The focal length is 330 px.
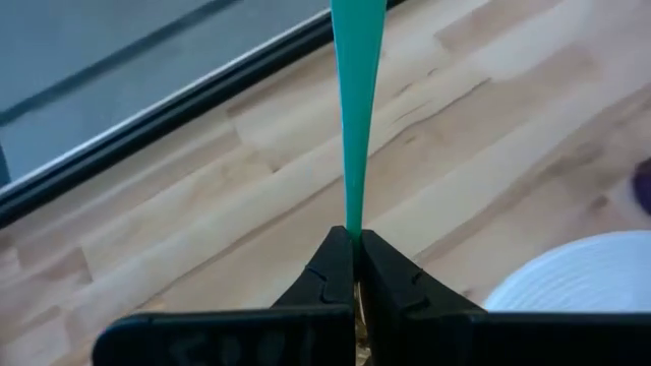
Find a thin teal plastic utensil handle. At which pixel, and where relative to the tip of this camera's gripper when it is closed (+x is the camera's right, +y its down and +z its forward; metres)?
(356, 112), offset (-0.002, -0.041, -0.012)

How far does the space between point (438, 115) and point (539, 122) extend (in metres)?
0.093

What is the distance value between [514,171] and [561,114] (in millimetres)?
77

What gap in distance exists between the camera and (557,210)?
11.01 inches

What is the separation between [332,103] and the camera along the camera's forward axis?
1.077ft

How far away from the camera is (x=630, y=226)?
271 millimetres

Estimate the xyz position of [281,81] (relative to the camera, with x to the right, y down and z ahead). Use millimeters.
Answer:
(-49, -108, 340)

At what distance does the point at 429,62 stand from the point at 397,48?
0.037m

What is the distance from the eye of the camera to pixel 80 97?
1.415 m

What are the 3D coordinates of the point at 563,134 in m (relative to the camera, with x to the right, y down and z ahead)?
(0.216, -0.047, 0.300)

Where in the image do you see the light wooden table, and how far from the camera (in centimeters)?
(203, 203), 30.5 centimeters

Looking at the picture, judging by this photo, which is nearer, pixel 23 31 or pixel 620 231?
pixel 620 231

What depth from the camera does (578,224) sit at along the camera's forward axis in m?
0.275

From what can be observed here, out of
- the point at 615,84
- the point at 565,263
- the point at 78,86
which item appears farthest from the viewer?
the point at 78,86

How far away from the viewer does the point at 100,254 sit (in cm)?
29.8

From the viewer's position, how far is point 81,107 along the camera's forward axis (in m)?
1.399

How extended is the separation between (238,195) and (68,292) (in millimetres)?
171

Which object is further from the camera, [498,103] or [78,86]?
[78,86]

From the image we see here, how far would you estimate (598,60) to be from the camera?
1.052ft
